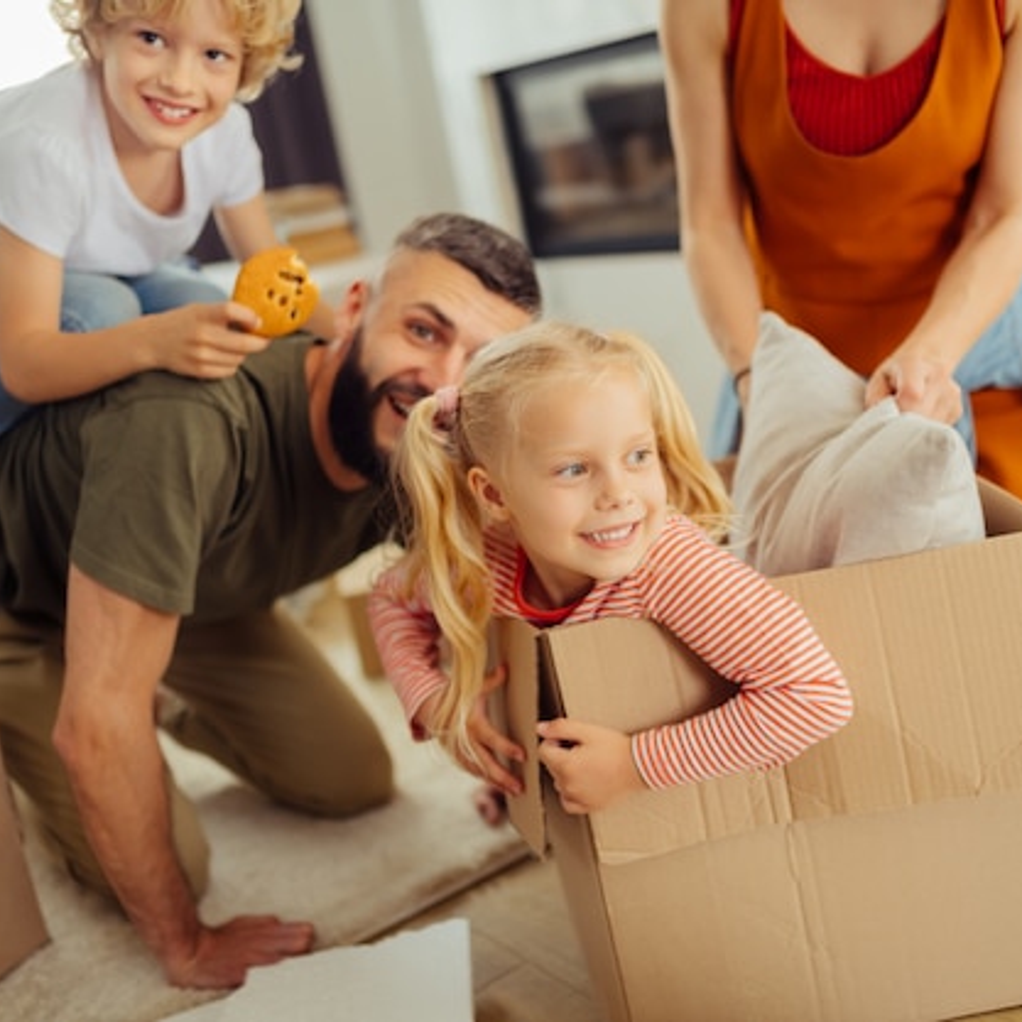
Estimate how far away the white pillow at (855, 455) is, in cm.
136.2
